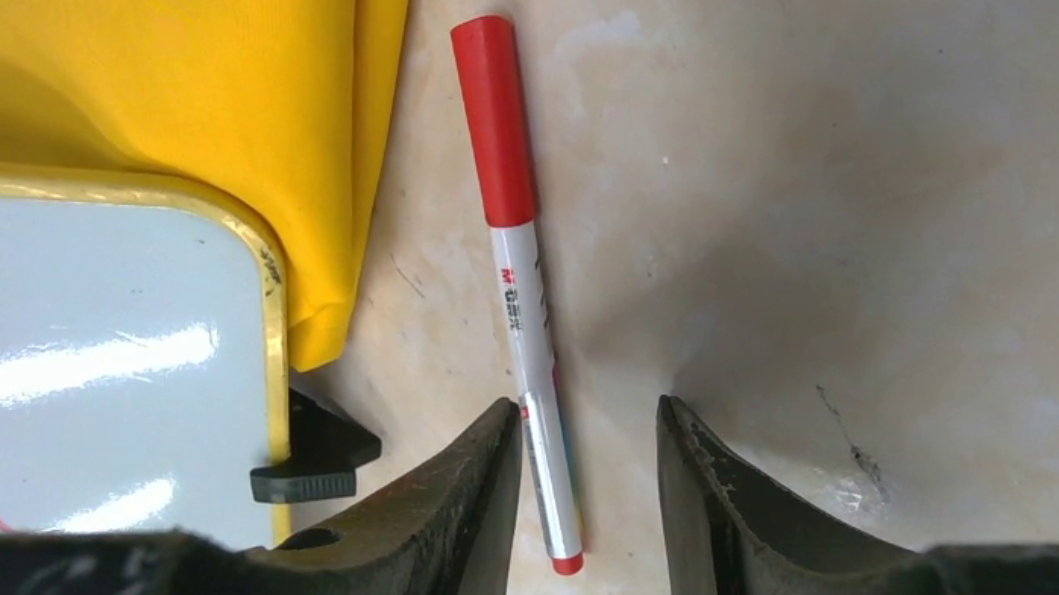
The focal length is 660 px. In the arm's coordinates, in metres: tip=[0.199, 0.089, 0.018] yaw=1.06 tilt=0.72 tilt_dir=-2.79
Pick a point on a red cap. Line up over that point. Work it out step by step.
Red cap: at (486, 34)
Where the gripper would land: (616, 389)
Offset right in the picture ≈ -0.024 m
Offset up in the picture ≈ 0.077 m
Picture right, in the arm's axes = (cos(yaw), sin(yaw)) = (cos(1.06), sin(1.06)) = (0.489, 0.872)
Picture up, in the arm's axes = (-sin(yaw), cos(yaw)) = (-0.872, 0.489)
Move = offset right × picture right + offset up × picture up = -0.024 × (0.489, 0.872) + 0.077 × (-0.872, 0.489) = (-0.079, 0.017) m
Target = tip + move = (0.199, 0.089) + (-0.079, 0.017) = (0.120, 0.106) m
Distance to move = √((-0.079)² + 0.017²) = 0.081 m
Lined up to begin with (within 0.02 m)? 0.081 ≥ 0.02, so no
